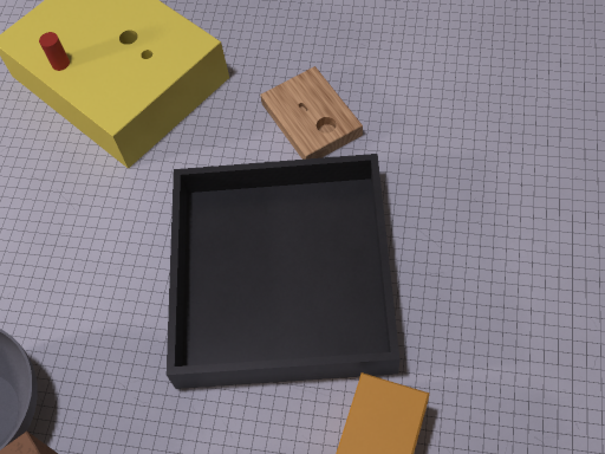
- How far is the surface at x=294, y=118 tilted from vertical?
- 90 deg
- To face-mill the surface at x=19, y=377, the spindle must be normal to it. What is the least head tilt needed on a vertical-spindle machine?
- 43 deg
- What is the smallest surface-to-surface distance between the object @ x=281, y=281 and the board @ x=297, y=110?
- 12mm
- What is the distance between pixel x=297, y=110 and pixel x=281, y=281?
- 128mm
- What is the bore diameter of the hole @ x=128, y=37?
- 13mm
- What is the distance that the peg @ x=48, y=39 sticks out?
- 25mm
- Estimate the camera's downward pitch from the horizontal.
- 61 deg
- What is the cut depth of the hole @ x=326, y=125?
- 9mm
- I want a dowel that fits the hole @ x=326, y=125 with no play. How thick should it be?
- 14mm
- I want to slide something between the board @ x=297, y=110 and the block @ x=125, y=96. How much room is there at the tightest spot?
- 36mm
